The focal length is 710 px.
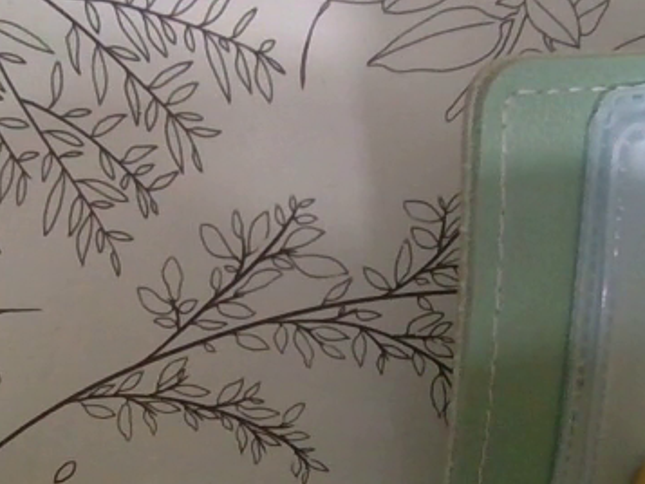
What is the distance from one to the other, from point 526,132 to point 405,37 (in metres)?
0.020

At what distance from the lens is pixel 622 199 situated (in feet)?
0.298

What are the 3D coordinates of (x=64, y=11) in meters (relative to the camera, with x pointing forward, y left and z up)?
(0.093, 0.035, 0.031)

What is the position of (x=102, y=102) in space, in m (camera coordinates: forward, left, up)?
(0.093, 0.030, 0.019)

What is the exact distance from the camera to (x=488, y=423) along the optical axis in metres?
0.097

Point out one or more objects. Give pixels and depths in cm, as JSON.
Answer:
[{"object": "floral table", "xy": [65, 76], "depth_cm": 9.3}]

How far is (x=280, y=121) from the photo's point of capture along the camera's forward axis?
9.4cm

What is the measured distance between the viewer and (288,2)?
0.306 ft

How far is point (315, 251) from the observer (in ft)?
0.313

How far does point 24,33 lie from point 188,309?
0.143 ft

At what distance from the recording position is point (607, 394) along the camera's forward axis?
0.310 ft

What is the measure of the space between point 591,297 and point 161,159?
0.059m

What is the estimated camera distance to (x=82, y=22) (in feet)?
0.304

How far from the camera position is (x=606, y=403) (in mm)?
95
